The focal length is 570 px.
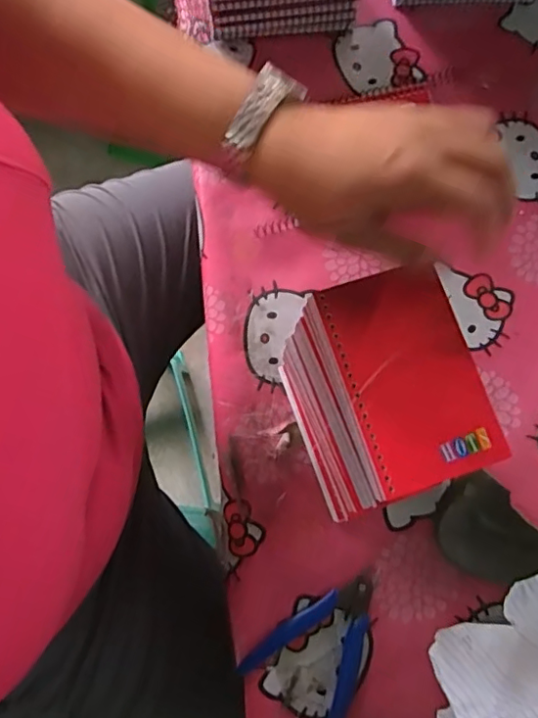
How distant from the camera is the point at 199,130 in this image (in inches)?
11.85

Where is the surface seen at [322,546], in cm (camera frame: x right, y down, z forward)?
(4.2, 14.6, 43.9)

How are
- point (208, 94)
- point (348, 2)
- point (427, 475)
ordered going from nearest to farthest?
point (208, 94)
point (427, 475)
point (348, 2)

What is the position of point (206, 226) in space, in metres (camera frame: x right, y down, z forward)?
(-0.054, -0.115, 0.494)

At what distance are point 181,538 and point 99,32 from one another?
0.40m

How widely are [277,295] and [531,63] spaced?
12.74 inches

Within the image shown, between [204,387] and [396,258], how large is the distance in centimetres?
89.8

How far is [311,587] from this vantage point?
43.3 centimetres

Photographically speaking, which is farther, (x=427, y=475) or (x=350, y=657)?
(x=350, y=657)

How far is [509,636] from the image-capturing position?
0.41 m

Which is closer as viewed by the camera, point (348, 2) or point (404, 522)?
point (404, 522)

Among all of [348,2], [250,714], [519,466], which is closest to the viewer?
[250,714]

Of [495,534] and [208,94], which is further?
[495,534]

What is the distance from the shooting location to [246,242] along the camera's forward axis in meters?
0.49

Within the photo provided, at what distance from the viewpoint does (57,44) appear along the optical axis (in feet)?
0.99

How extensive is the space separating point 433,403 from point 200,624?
300 millimetres

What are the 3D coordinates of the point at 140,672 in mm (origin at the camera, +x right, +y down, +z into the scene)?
(-102, 249, 446)

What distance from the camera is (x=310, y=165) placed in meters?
0.29

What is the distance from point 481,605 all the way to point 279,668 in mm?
161

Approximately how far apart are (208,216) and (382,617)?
1.170 feet

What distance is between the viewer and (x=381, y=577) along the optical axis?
0.43m

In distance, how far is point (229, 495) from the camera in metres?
0.45

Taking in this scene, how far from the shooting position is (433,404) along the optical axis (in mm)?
339
